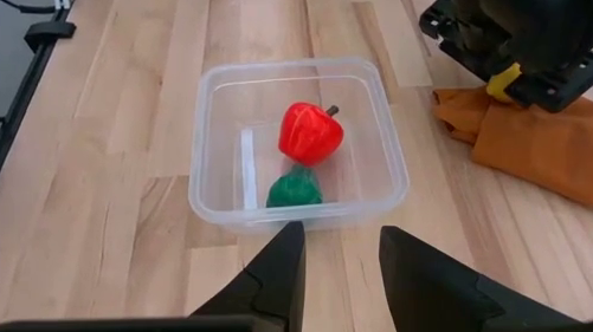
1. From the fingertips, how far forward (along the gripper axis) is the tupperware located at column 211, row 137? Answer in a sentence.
Measured along the approach axis, the fingertips are short of the tupperware located at column 211, row 137 by 23.6 centimetres.
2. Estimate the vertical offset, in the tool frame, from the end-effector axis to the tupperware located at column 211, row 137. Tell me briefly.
Move 3.2 centimetres down.
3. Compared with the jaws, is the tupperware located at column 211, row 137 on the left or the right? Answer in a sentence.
The tupperware located at column 211, row 137 lies to the gripper's left.
